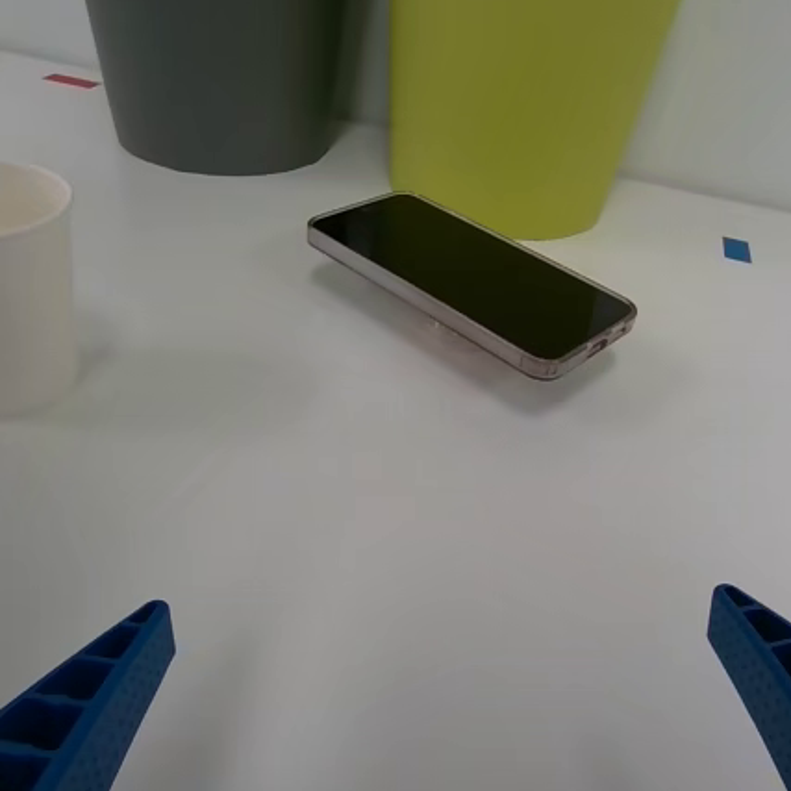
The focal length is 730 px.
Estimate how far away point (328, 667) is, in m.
0.224
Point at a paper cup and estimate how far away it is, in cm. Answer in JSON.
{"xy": [37, 347], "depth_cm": 29.0}
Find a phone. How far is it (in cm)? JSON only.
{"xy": [528, 313], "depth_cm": 33.2}
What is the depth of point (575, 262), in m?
0.473
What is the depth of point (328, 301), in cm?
39.2
